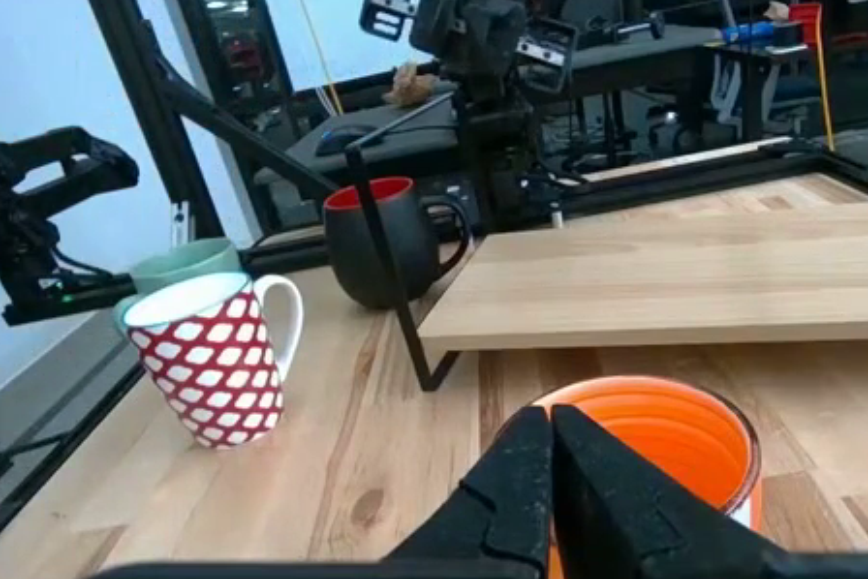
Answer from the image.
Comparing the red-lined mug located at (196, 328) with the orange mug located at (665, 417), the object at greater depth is the red-lined mug.
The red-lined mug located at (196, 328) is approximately 0.11 m in width.
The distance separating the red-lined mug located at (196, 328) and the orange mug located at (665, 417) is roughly 0.29 m.
